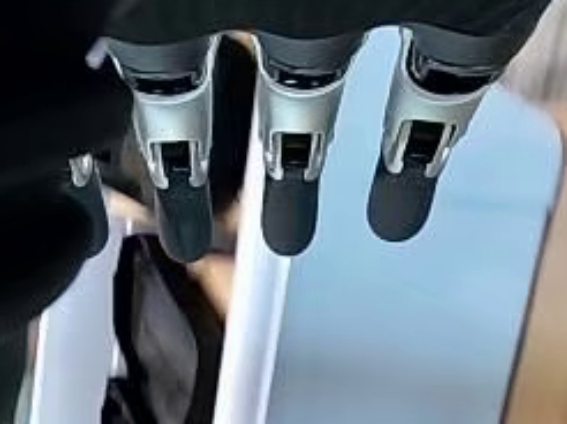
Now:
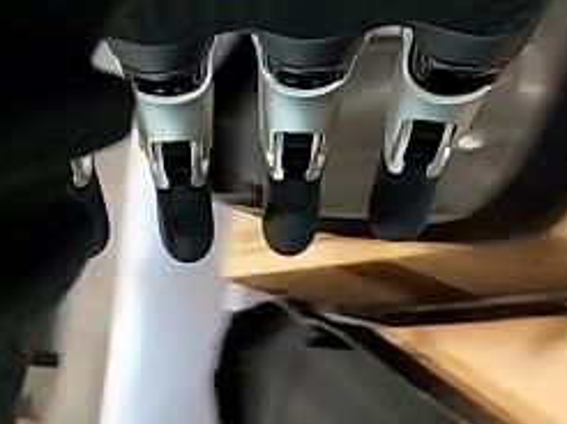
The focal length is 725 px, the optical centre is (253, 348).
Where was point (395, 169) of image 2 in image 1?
on the gripper
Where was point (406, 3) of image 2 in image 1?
on the gripper
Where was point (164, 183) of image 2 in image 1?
on the gripper
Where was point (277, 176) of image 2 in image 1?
on the gripper
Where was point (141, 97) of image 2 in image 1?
on the gripper
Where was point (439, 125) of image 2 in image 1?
on the gripper
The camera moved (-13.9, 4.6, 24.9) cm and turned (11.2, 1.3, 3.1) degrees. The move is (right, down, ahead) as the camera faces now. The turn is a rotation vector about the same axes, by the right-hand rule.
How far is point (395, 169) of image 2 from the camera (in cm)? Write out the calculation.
Match in image 1: it moves with the camera, so can't triangulate
Depth ≈ 15.3 cm
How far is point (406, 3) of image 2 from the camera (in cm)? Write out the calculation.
Match in image 1: it moves with the camera, so can't triangulate
Depth ≈ 8.2 cm
